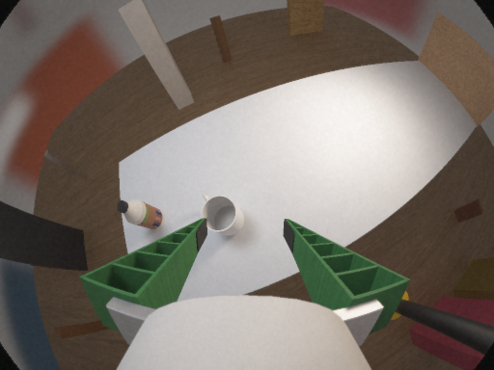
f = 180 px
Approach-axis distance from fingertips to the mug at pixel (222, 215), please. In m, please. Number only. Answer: 0.319
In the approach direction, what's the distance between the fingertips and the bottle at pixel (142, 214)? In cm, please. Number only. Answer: 24.5
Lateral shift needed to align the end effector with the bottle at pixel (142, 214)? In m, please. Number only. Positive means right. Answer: -0.262
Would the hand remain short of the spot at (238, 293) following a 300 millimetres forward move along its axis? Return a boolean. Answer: False
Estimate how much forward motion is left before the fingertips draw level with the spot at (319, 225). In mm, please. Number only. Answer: 268
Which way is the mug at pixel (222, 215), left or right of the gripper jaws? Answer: left
